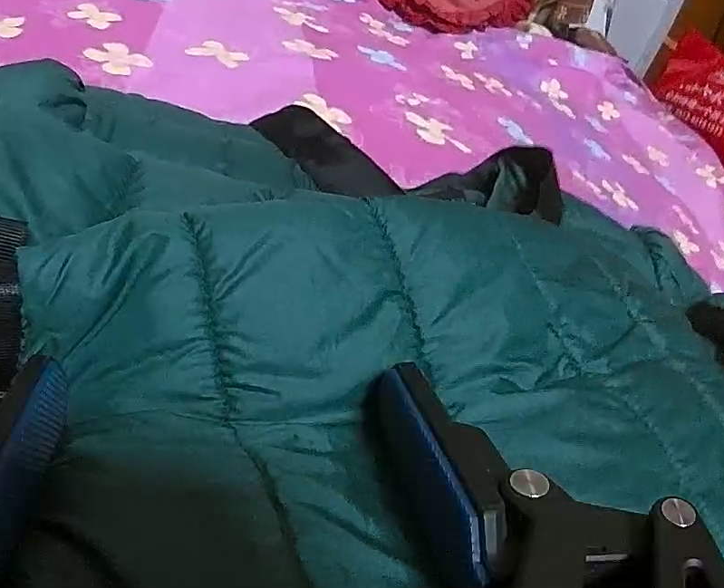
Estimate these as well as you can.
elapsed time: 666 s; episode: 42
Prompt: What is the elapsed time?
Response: 666 s

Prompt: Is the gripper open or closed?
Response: The gripper is open.

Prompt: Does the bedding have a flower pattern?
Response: Yes, it does.

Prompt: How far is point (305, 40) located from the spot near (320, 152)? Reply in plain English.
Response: Around 236 mm.

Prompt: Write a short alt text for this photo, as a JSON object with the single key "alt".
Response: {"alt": "A gripper over a dark green quilted garment lying on pink floral fabric"}

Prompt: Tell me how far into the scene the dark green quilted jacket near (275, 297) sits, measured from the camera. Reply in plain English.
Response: Roughly 115 mm from the viewpoint.

